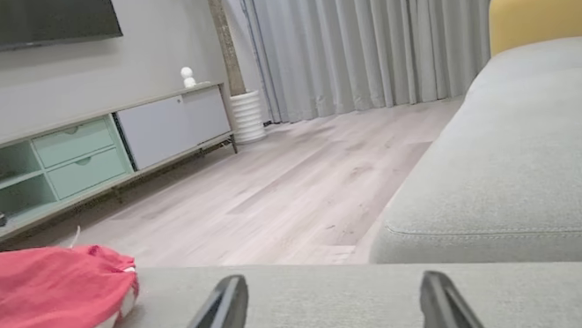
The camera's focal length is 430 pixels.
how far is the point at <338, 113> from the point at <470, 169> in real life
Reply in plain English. The point at <470, 169> and the point at <338, 113> are 3.37 m apart.
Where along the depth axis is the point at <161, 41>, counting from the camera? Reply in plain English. From the lens, the point at <161, 41> is about 3.19 m away.
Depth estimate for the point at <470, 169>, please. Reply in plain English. Looking through the camera, the point at <470, 169> is about 0.60 m away.
